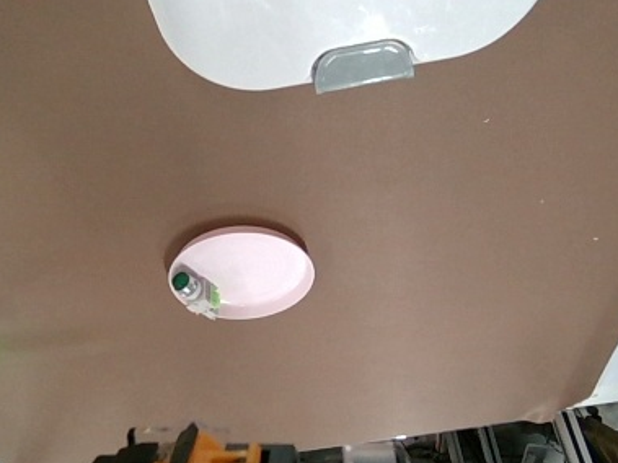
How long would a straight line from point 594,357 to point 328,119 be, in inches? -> 30.4 in
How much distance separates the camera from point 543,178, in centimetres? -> 74.2 cm
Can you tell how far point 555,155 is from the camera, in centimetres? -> 71.5 cm
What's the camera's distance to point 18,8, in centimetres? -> 52.0 cm
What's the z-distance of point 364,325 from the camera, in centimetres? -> 95.7 cm
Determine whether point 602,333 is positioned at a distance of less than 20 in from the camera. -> No
